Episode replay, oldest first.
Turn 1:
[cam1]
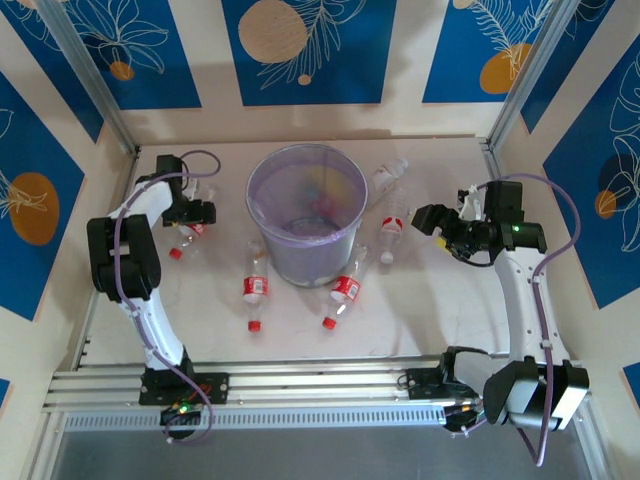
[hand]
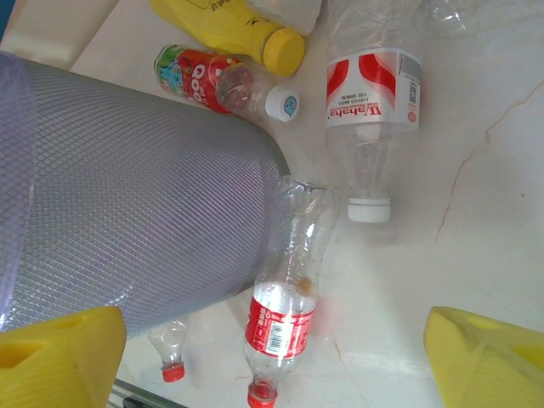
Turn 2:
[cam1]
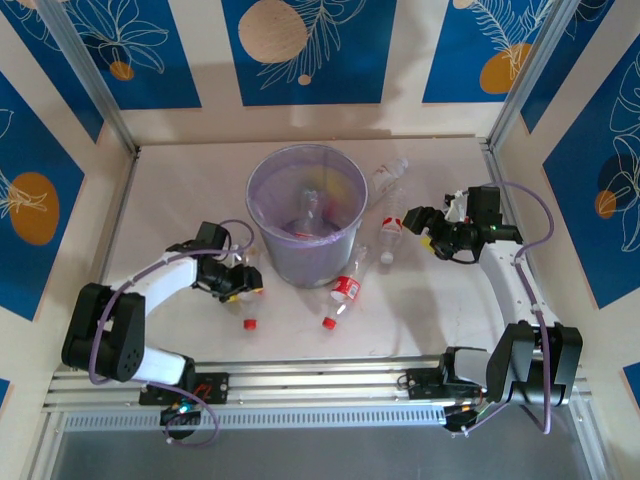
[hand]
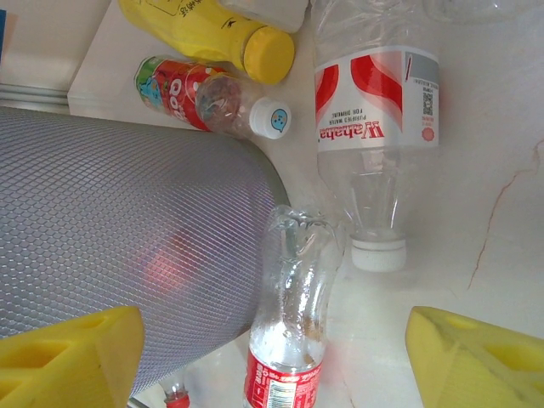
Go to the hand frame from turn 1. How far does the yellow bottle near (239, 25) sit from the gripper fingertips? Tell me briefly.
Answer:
Around 0.312 m, I'd say.
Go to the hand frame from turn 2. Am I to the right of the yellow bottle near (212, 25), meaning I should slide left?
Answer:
Yes
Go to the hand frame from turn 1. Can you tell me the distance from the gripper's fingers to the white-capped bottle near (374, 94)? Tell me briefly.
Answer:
I estimate 0.183 m.
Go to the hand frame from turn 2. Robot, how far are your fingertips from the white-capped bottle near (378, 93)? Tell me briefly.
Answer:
I'd put it at 0.126 m.
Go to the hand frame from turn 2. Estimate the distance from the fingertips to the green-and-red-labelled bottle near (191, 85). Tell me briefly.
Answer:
Around 0.255 m, I'd say.
